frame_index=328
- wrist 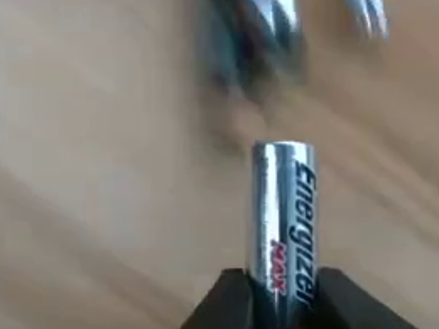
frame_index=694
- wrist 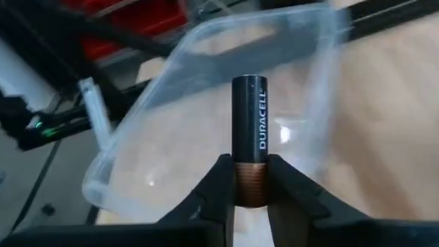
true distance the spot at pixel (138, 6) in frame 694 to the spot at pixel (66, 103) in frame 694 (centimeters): 147.7
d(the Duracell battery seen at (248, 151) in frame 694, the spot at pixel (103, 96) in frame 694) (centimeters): 49.0
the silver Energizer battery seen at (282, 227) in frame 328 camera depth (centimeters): 9.6
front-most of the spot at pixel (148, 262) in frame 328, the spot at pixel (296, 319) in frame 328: spot at pixel (296, 319) in frame 328
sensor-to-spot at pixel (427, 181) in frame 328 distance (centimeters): 16.0
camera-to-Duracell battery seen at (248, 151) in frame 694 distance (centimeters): 10.0
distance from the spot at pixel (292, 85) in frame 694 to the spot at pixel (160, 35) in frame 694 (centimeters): 197.9
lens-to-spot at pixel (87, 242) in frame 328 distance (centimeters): 16.5
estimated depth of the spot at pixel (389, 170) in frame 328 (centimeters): 16.1
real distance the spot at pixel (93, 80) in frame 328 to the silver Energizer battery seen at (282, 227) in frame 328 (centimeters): 9.8
